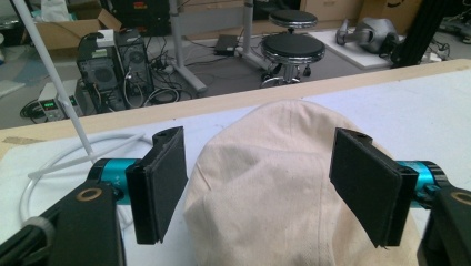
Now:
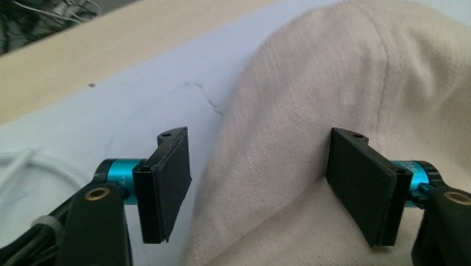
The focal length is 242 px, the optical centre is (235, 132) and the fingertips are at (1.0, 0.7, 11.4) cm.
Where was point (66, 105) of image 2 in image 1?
[162, 122]
